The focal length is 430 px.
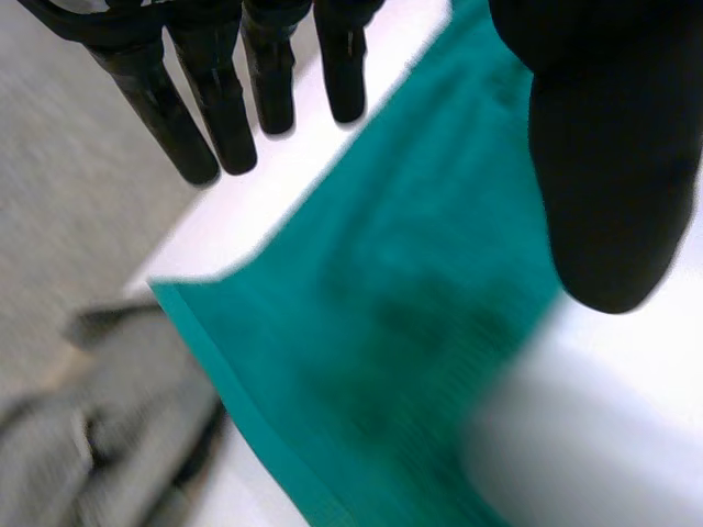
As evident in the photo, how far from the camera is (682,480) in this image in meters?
0.183

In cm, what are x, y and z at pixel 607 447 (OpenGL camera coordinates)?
(12.0, -8.5, -20.1)

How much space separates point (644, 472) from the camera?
7.48 inches

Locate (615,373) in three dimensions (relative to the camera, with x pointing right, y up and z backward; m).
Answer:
(0.133, -0.054, -0.217)

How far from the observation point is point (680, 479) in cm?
18.4

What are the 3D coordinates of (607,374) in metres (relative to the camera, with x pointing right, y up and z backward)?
(0.130, -0.055, -0.218)

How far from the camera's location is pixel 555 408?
0.218 meters

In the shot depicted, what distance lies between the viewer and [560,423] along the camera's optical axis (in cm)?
21.3

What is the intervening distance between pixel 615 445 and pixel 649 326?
2.55 inches

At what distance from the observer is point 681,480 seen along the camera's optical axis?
0.602 ft

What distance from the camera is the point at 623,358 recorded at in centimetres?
21.9

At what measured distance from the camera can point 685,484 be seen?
0.597ft

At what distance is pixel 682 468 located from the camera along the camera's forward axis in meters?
0.186
